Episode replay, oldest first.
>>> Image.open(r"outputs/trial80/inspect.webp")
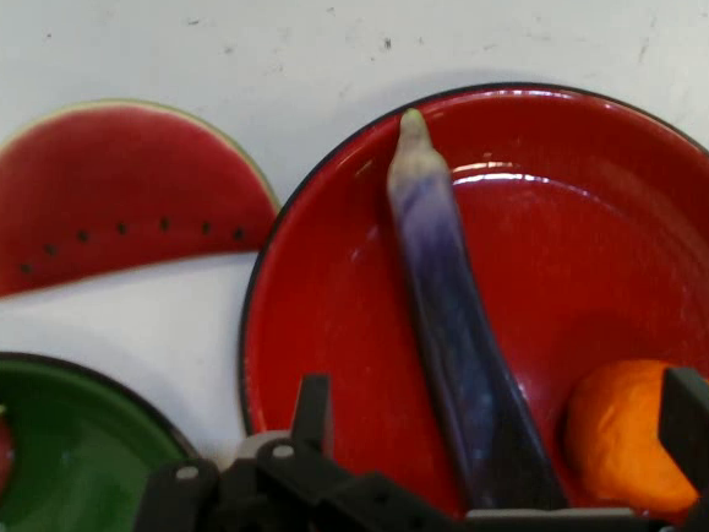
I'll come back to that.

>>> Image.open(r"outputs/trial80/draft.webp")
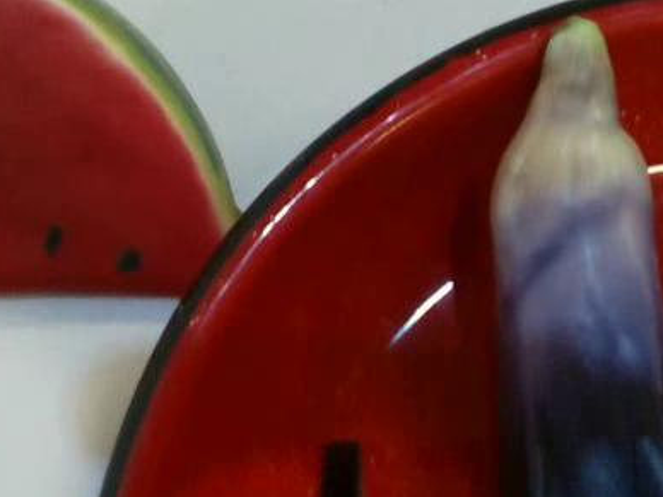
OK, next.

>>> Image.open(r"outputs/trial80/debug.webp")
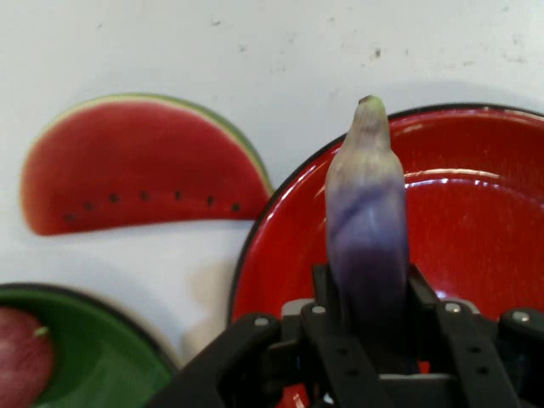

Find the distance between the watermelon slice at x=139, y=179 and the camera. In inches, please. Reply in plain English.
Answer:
The camera is separated from the watermelon slice at x=139, y=179 by 11.5 inches.
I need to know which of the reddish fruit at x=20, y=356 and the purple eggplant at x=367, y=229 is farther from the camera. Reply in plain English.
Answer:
In this photo, of the reddish fruit at x=20, y=356 and the purple eggplant at x=367, y=229, the more distant one is the reddish fruit.
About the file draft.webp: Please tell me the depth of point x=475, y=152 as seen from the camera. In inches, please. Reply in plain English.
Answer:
Point x=475, y=152 sits 8.2 inches from the camera.
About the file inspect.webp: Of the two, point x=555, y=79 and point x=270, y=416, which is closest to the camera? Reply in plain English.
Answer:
Of point x=555, y=79 and point x=270, y=416, nearest the camera position is point x=270, y=416.
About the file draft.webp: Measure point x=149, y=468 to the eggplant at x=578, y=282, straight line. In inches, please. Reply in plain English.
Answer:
As the crow flies, point x=149, y=468 to the eggplant at x=578, y=282 is 3.3 inches.
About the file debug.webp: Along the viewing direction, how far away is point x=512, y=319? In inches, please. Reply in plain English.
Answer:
The camera is separated from point x=512, y=319 by 5.3 inches.
